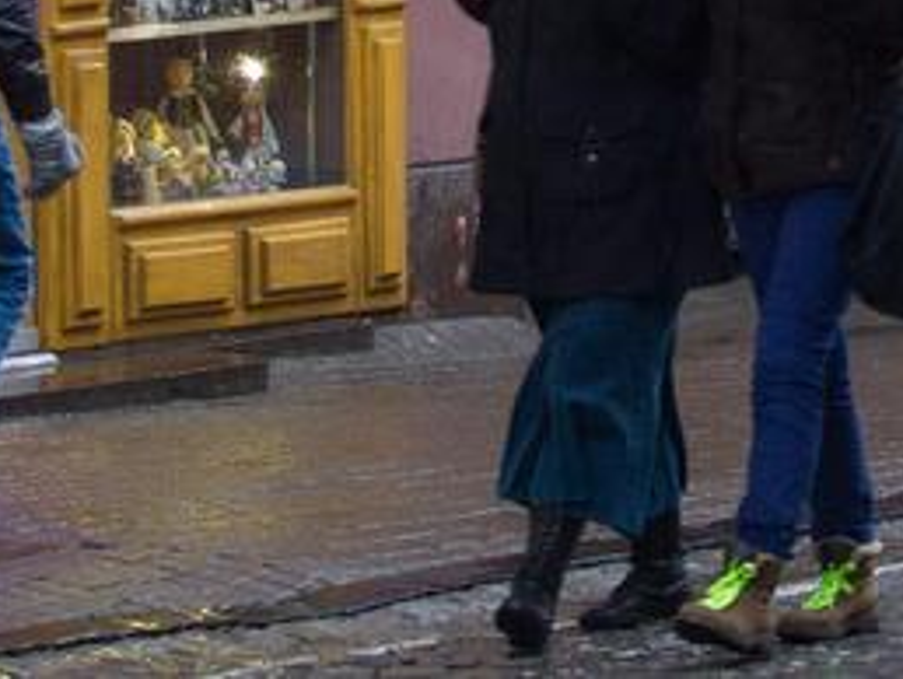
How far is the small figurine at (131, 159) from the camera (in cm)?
1366.4
